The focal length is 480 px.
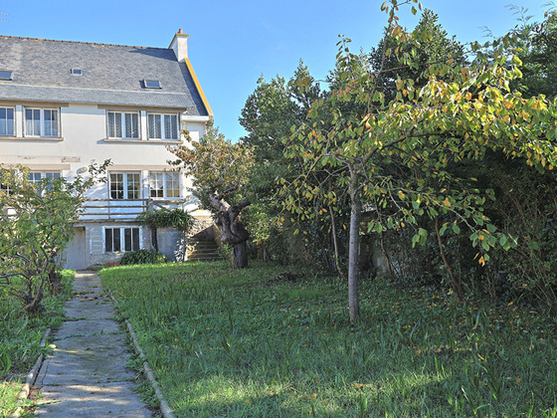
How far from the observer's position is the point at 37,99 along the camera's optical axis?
21.1 meters

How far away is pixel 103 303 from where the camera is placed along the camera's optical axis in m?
9.65

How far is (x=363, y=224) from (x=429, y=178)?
149 inches

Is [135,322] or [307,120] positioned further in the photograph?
[307,120]

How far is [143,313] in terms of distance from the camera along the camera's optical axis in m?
7.46

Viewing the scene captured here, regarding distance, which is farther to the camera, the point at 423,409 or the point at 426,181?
the point at 426,181

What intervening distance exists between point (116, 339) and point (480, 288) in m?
5.32

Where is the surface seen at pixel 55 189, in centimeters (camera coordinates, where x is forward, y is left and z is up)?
(963, 435, 38)

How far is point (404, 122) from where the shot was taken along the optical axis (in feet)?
15.1

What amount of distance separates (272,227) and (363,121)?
33.2ft

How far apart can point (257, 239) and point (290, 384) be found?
13263 millimetres

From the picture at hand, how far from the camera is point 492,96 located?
426 cm

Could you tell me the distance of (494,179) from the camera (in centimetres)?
617

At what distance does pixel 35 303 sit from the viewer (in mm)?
7614

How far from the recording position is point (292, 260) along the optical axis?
13.8m

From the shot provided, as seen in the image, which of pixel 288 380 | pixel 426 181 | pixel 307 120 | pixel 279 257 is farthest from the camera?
pixel 279 257

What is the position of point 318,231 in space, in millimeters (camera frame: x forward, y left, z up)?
(11802, -995, -549)

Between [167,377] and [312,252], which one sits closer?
[167,377]

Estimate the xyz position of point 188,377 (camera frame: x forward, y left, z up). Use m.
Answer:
(4.49, 0.83, -1.55)

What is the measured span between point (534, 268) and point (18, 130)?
21.3 metres

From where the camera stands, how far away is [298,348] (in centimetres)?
510

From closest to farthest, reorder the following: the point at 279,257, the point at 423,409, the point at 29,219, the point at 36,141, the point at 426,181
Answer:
1. the point at 423,409
2. the point at 426,181
3. the point at 29,219
4. the point at 279,257
5. the point at 36,141

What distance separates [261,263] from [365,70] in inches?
360
